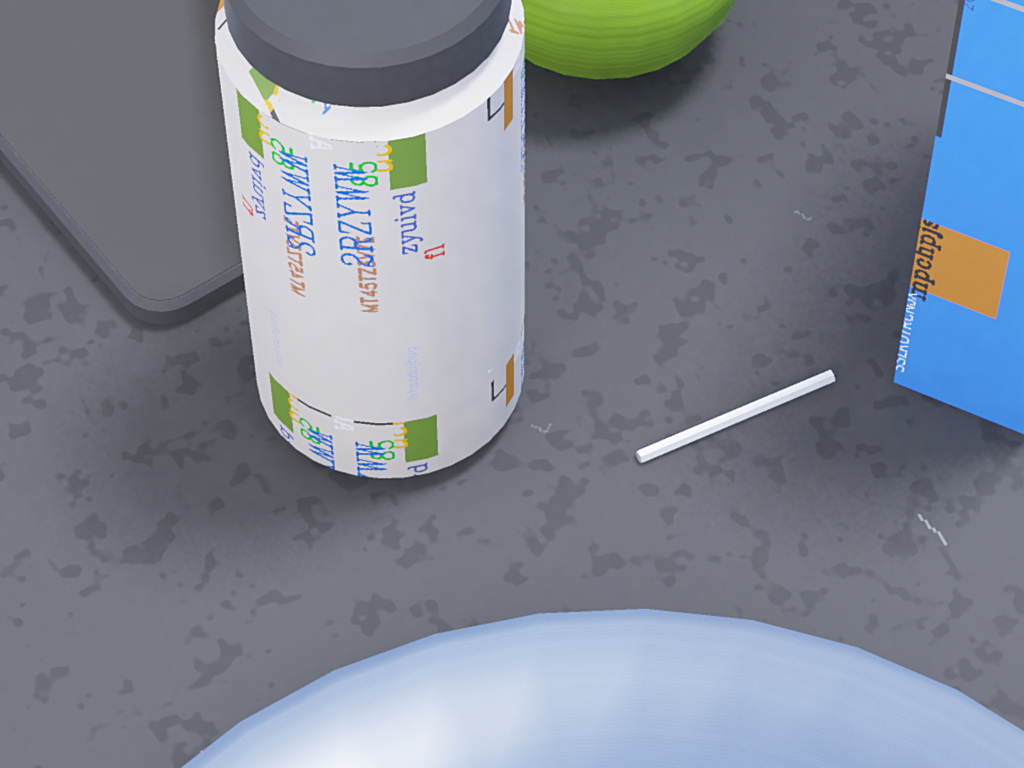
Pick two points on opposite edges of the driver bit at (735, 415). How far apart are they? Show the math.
Actual size ≈ 5.0 cm
Edges: (637, 457), (833, 375)
Apparent size = √((833 − 637)² + (457 − 375)²) = 212 px
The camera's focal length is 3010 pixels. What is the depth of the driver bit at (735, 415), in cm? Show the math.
Depth = focal length × actual size ÷ apparent size = 3010 × 5.0 ÷ 212 = 71.0 cm
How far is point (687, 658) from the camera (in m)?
0.620
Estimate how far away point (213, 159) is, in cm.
71.0
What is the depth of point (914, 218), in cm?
71.0
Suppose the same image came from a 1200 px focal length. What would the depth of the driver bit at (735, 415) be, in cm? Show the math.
Depth = focal length × actual size ÷ apparent size = 1200 × 5.0 ÷ 212 = 28.3 cm
